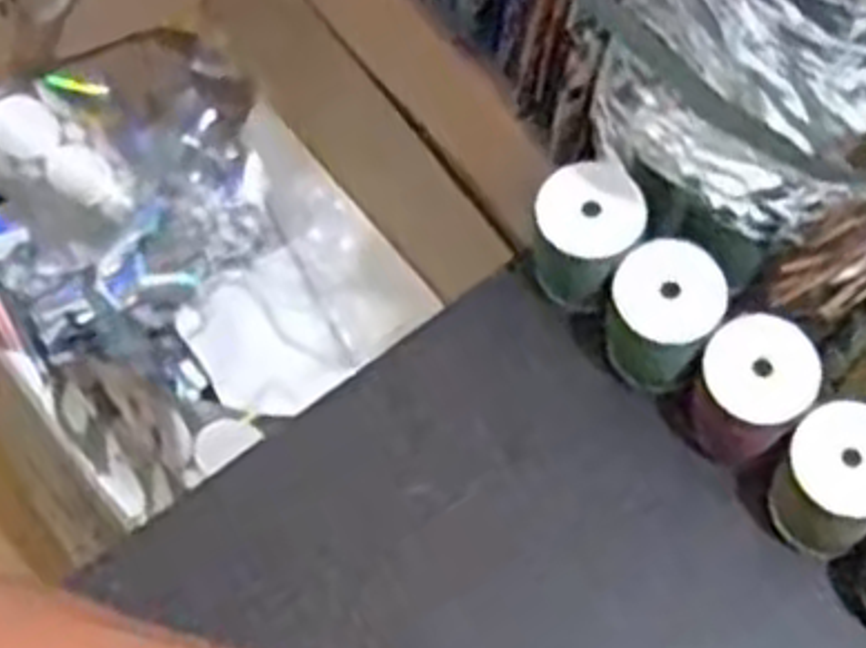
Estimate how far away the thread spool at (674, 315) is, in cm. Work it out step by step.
Endpoints: (662, 237), (662, 395)
True span ≈ 8.0 cm
Span in pixels = 395 - 237 = 158 px
Focal length ≈ 1400 px
Depth = focal length × true span / span in pixels = 1400 × 8.0 / 158 = 70.9 cm
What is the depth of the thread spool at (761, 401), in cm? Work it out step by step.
Endpoints: (803, 330), (692, 443)
True span ≈ 7.9 cm
Span in pixels = √((803 - 692)² + (443 - 330)²) = 158 px
Depth = focal length × true span / span in pixels = 1400 × 7.9 / 158 = 70.0 cm
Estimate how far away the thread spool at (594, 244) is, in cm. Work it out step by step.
Endpoints: (587, 160), (586, 312)
True span ≈ 7.9 cm
Span in pixels = √((587 - 586)² + (312 - 160)²) = 152 px
Depth = focal length × true span / span in pixels = 1400 × 7.9 / 152 = 72.8 cm
